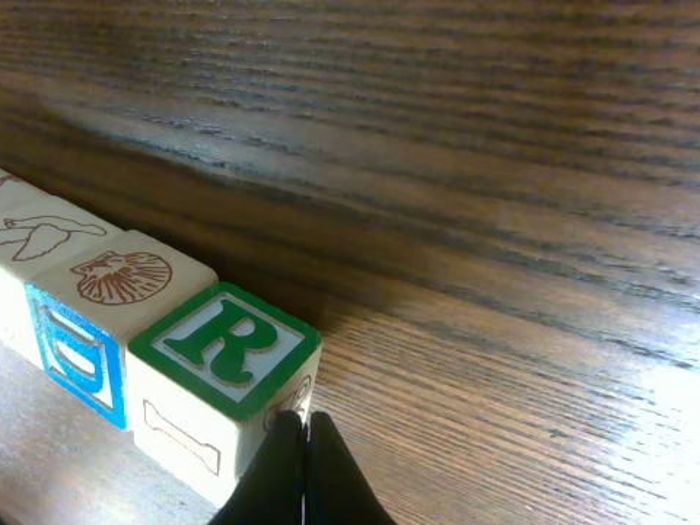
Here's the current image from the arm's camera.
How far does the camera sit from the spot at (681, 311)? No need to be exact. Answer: 0.08 metres
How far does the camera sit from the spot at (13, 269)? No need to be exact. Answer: 0.10 metres
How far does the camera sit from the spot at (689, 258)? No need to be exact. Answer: 0.07 metres
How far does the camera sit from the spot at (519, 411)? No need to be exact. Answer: 0.10 metres
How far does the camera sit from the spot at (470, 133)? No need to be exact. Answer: 0.08 metres
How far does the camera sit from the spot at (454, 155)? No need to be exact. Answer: 0.08 metres
